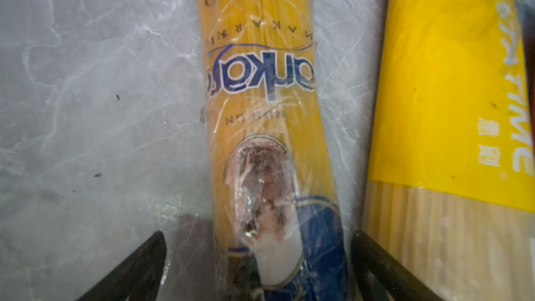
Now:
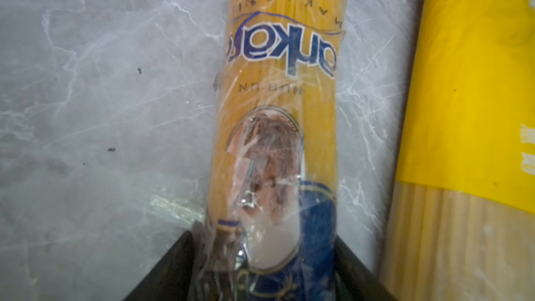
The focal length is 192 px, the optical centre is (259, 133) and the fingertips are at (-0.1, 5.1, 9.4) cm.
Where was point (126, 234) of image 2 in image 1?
[118, 251]
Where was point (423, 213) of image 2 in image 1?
[390, 210]
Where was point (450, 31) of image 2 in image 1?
[411, 29]
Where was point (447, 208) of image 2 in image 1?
[411, 204]
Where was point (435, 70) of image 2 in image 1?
[397, 70]
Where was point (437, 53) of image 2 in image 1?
[400, 53]
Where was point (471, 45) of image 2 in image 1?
[430, 43]
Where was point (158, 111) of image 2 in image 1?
[139, 134]
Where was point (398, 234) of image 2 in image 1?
[370, 231]
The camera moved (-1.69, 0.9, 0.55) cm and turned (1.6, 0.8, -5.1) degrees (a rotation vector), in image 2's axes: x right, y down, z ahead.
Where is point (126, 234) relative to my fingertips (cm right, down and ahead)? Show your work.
In image 1: (118, 251)
Lens distortion: small
Corrected for the turn = (118, 251) rotated by (-1.6, -0.8, 5.1) degrees = (101, 246)
Shift in x = 101 - 126 = -25 px
Pixels from centre = 101 - 259 = -158 px
Depth = (focal length * move right - pixels from centre * move ahead) / shift = (192 * (-1.69) - (-158) * 0.55) / (-25) = (-324.48 - (-86.9)) / (-25) = -237.58 / (-25) = 9.5 cm
Right of the camera ≈ -6.6 cm
Down from the camera ≈ 4.7 cm
Offset = (right, down, depth) - fingertips = (-6.6, 4.7, 9.5) - (-0.1, 5.1, 9.4) = (-6.5, -0.4, 0.1) cm
Would the fingertips close on that exact spot? no
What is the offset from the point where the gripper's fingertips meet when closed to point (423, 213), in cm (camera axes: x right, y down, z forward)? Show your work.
In image 1: (390, 210)
Lens distortion: small
Corrected for the turn = (390, 210) rotated by (-1.6, -0.8, 5.1) degrees = (380, 227)
Shift in x = 380 - 423 = -43 px
Pixels from centre = 380 - 259 = 121 px
Depth = (focal length * move right - pixels from centre * move ahead) / shift = (192 * (-1.69) - 121 * 0.55) / (-43) = (-324.48 - 66.55) / (-43) = -391.03 / (-43) = 9.1 cm
Right of the camera ≈ 7.8 cm
Down from the camera ≈ 3.6 cm
Offset = (right, down, depth) - fingertips = (7.8, 3.6, 9.1) - (-0.1, 5.1, 9.4) = (7.9, -1.5, -0.3) cm
Would the fingertips close on that exact spot? no
